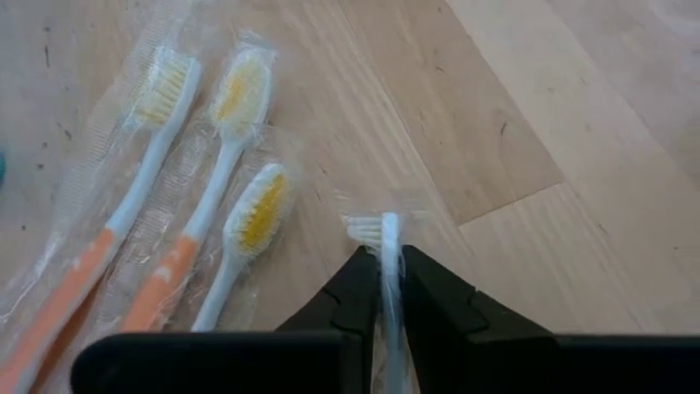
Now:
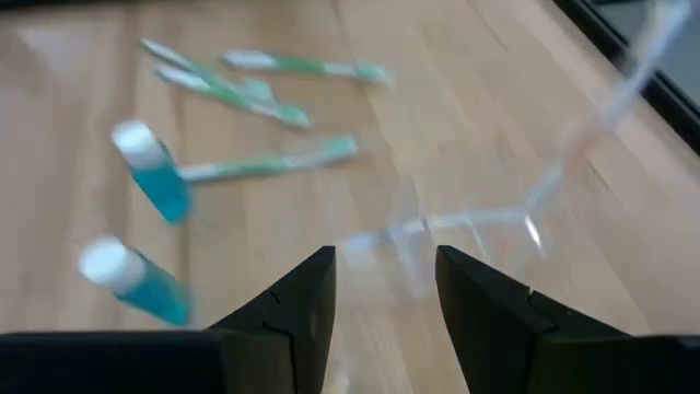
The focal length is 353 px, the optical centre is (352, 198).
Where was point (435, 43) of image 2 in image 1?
out of view
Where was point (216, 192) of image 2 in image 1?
out of view
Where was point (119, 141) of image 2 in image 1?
out of view
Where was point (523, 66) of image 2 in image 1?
out of view
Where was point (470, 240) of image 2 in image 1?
out of view
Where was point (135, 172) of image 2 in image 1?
out of view
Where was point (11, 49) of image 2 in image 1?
out of view
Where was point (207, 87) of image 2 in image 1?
out of view
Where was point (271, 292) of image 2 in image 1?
on the gripper
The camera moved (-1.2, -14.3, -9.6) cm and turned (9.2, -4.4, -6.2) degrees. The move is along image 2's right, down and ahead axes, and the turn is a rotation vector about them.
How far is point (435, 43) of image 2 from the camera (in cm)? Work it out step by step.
In image 1: out of view, so can't triangulate
Estimated depth ≈ 42.1 cm
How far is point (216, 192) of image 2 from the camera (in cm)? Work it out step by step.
In image 1: out of view, so can't triangulate
Estimated depth ≈ 30.6 cm
